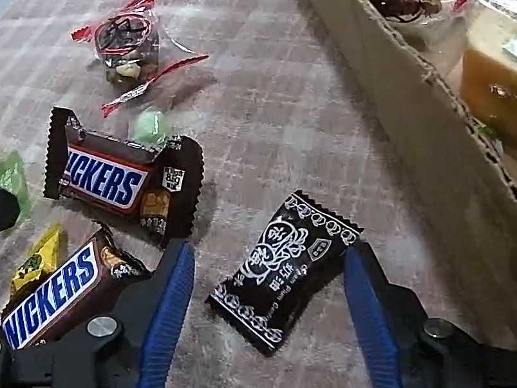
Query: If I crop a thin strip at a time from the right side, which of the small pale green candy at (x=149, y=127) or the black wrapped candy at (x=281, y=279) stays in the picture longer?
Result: the small pale green candy
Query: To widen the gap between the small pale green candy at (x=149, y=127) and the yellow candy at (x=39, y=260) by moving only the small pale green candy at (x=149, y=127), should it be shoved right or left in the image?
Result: right
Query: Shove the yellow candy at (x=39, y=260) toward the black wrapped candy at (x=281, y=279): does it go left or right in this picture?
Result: right
